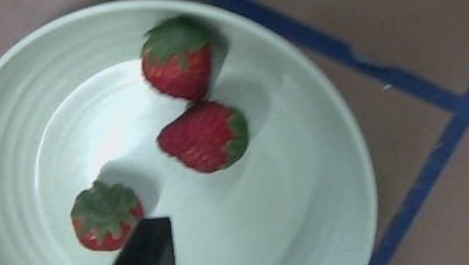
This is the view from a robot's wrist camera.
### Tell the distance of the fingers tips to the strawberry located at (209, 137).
The strawberry located at (209, 137) is 139 millimeters away.

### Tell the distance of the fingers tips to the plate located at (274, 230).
The plate located at (274, 230) is 172 millimeters away.

